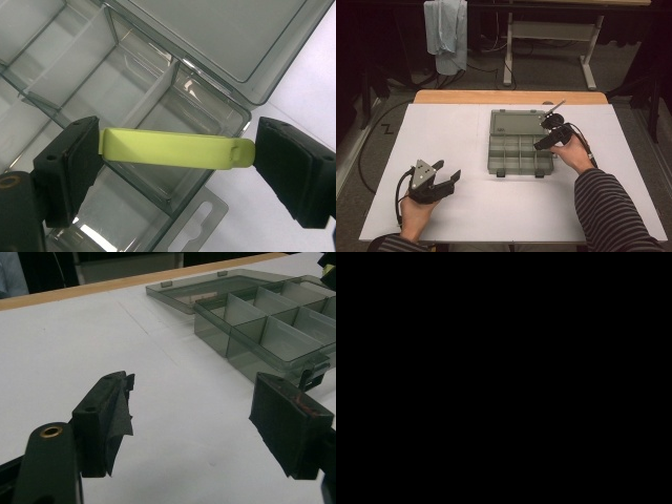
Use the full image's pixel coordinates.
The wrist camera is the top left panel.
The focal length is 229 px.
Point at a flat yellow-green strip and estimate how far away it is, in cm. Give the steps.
Location: (173, 148)
Edge pixels: (175, 166), (178, 134)
Size in the image = √((178 − 175)² + (166 − 134)²) = 32 px
Real size ≈ 1.3 cm
Depth = focal length × real size / size in the image = 229 × 1.3 / 32 = 9.3 cm
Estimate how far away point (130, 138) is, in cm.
8.9
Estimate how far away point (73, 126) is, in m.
0.085
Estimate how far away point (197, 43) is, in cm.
16.2
